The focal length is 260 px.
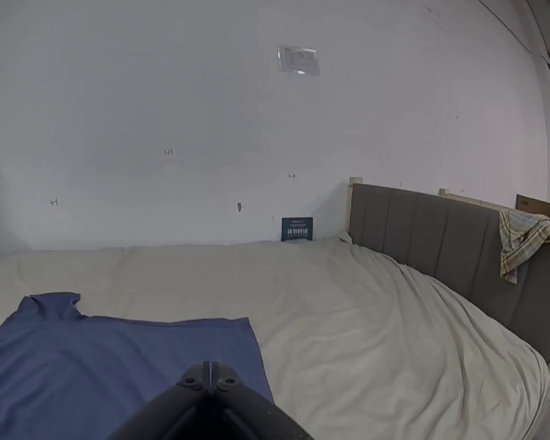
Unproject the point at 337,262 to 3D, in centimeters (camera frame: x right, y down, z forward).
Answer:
(24.8, 15.8, 98.3)

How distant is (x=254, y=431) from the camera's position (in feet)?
0.183

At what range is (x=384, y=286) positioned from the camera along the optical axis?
0.758 metres

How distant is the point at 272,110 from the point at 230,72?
0.287 m

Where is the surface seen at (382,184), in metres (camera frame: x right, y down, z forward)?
(0.658, -0.221, 1.496)

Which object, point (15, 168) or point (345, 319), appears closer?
point (345, 319)

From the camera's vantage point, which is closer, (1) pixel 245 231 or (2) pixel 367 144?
(1) pixel 245 231

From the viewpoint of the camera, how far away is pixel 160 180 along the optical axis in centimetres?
114.6

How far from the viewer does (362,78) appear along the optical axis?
4.453 feet

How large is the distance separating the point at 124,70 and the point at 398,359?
1.522 metres

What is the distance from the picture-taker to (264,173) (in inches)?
50.72

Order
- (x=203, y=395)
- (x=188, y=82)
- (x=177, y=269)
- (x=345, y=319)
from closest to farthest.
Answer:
(x=203, y=395), (x=345, y=319), (x=177, y=269), (x=188, y=82)

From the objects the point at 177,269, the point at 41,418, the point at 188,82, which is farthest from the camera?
the point at 188,82

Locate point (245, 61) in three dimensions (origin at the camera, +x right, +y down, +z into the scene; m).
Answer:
(-0.107, -0.812, 1.167)

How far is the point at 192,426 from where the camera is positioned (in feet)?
0.202

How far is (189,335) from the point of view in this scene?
0.483 m

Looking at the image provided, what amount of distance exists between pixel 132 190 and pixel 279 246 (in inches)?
30.12

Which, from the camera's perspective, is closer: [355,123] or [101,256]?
[101,256]

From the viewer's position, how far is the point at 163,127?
1110 mm

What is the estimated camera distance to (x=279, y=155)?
1295 millimetres

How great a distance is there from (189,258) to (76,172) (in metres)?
0.760

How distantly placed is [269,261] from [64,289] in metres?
0.748

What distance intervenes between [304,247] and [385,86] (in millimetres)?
1127
